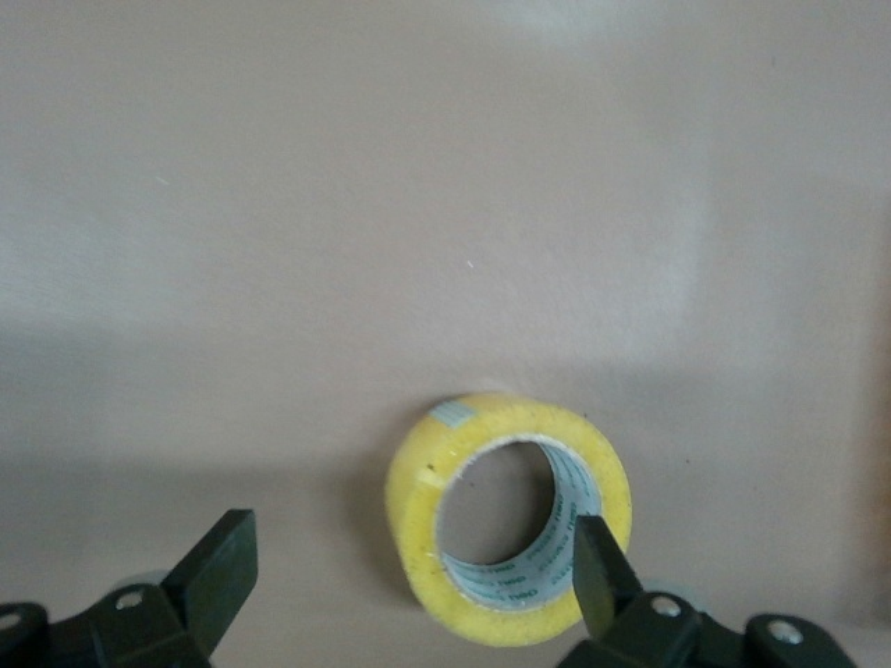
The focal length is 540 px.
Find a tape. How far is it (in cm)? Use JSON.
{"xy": [518, 601], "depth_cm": 24.4}
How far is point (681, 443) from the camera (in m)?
0.314
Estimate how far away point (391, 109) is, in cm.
27.2
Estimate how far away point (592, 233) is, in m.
0.300
